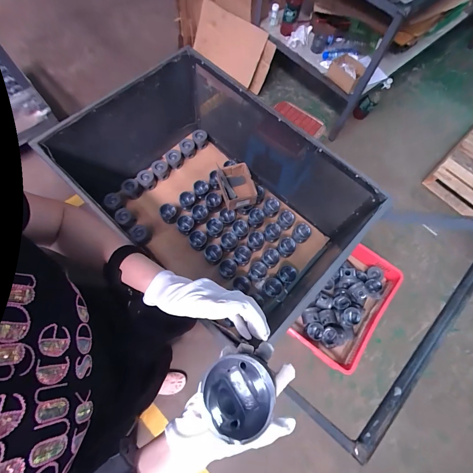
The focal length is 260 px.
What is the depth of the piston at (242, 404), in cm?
30.6
